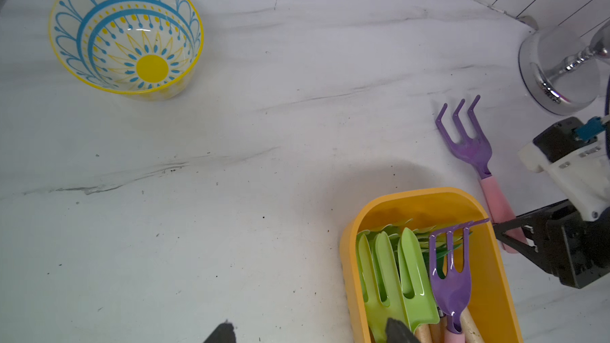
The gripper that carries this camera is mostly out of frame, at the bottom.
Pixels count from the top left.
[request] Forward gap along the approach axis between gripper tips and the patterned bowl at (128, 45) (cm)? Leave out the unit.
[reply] 23.4
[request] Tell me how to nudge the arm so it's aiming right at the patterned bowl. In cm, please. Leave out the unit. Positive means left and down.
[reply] (19.1, -11.8)
